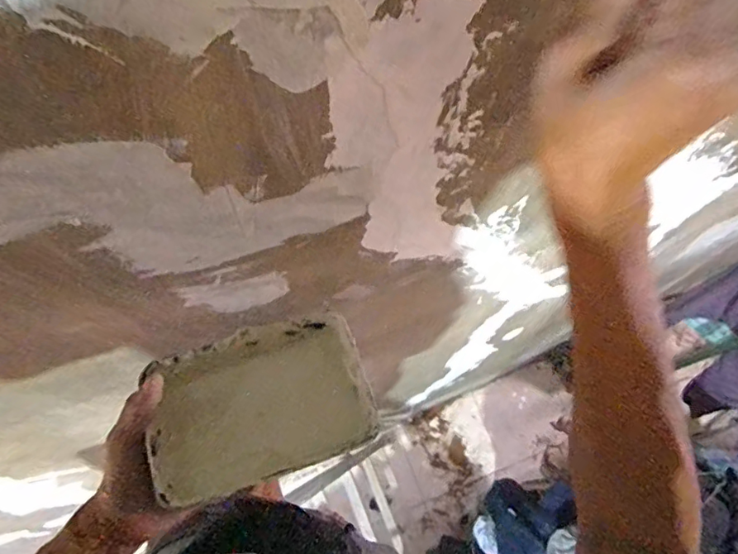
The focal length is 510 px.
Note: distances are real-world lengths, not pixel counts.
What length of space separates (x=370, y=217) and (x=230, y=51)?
24.0 cm

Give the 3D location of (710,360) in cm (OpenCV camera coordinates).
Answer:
(126.4, 30.7, 179.0)

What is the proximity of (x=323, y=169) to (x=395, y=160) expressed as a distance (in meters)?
0.062

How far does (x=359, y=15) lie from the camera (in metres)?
0.273

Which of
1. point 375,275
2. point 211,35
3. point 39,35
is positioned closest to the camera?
point 39,35

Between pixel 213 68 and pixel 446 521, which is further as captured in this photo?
pixel 446 521

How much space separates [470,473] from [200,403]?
2.167m

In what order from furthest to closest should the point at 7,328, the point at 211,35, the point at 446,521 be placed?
the point at 446,521 > the point at 7,328 > the point at 211,35

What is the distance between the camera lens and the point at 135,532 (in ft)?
1.350

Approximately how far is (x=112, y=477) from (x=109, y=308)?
14.7 cm

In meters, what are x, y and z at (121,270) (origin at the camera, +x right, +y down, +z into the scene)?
(-0.197, -0.005, 0.425)

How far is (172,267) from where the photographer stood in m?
0.455

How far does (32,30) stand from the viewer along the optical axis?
0.748ft

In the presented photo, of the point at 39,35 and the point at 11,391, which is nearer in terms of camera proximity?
the point at 39,35

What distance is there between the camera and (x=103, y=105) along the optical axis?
277 mm

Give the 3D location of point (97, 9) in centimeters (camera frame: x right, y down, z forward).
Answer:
(-11.6, -11.5, 22.9)

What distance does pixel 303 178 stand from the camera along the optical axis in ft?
1.300

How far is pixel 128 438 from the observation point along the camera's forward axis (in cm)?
40.2

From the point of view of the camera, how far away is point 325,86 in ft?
1.029

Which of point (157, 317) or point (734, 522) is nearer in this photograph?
point (157, 317)

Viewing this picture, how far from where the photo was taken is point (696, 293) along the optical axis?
1789 millimetres

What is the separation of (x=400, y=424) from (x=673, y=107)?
7.848 feet

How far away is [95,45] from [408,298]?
0.599 metres
